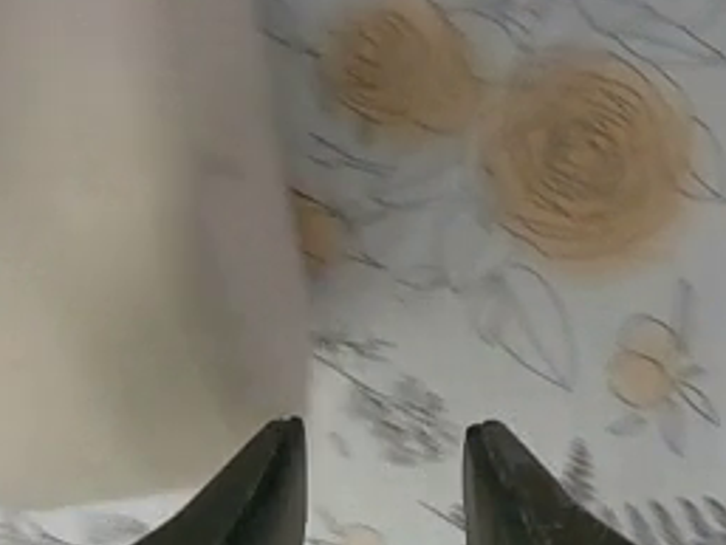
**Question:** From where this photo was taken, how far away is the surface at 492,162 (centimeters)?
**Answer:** 21.2 cm.

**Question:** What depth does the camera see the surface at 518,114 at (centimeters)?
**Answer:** 20.9 cm.

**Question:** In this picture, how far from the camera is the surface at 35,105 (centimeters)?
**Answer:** 13.0 cm.

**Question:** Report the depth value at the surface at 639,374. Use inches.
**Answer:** 8.2 in.

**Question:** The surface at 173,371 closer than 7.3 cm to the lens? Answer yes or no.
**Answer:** No.

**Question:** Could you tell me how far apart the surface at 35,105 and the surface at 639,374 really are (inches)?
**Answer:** 5.0 in.

